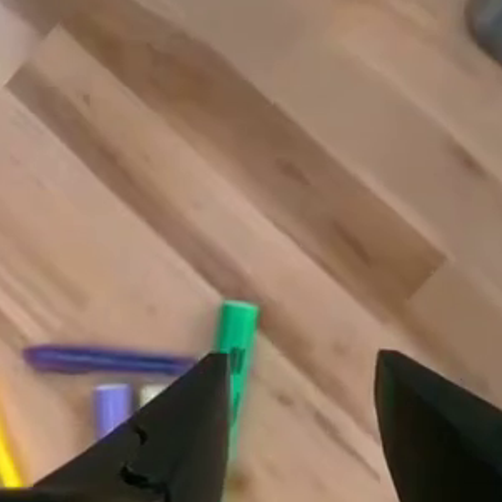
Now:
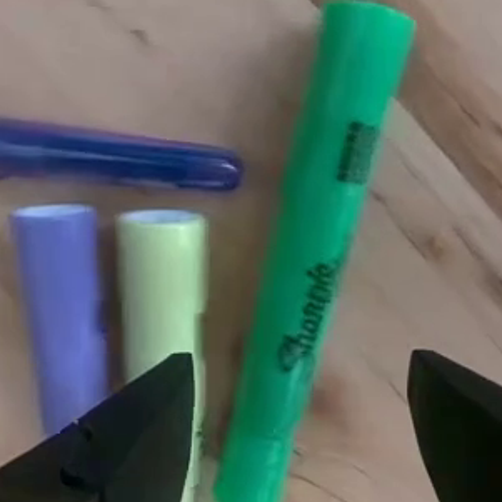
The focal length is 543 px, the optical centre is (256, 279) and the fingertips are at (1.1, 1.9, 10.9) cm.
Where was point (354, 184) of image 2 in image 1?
[236, 372]
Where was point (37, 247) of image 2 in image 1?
[102, 403]
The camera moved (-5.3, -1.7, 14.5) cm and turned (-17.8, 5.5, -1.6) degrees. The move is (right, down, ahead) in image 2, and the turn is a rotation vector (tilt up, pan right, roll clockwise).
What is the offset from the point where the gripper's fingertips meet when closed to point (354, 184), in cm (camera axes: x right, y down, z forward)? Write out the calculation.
In image 1: (236, 372)
Lens distortion: small
Corrected for the turn = (236, 372) rotated by (17.8, -5.5, 1.6) degrees = (183, 201)
Parallax in x = 183 − 354 = -171 px
Pixels from centre = 183 − 256 = -73 px
Depth = (focal length × move right − pixels from centre × move ahead) ÷ parallax = (543 × (-5.3) − (-73) × 14.5) ÷ (-171) = (-2877.9 − (-1058.5)) ÷ (-171) = -1819.4 ÷ (-171) = 10.6 cm
Right of the camera = (x − centre x) × depth ÷ focal length = (354 − 256) × 10.6 ÷ 543 = 1.9 cm
Down from the camera = (y − centre y) × depth ÷ focal length = (184 − 279) × 10.6 ÷ 543 = -1.9 cm
Offset = (right, down, depth) − fingertips = (1.9, -1.9, 10.6) − (1.1, 1.9, 10.9) = (0.8, -3.8, -0.3) cm
Between the fingers? no
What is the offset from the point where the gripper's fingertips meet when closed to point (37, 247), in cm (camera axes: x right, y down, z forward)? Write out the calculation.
In image 1: (102, 403)
Lens distortion: small, but the point shifts too little to triangulate reliably
Estimated depth ≈ 11.7 cm
Right of the camera = (x − centre x) × depth ÷ focal length = (37 − 256) × 11.7 ÷ 543 = -4.7 cm
Down from the camera = (y − centre y) × depth ÷ focal length = (247 − 279) × 11.7 ÷ 543 = -0.7 cm
Offset = (right, down, depth) − fingertips = (-4.7, -0.7, 11.7) − (1.1, 1.9, 10.9) = (-5.8, -2.6, 0.8) cm
Between the fingers? no
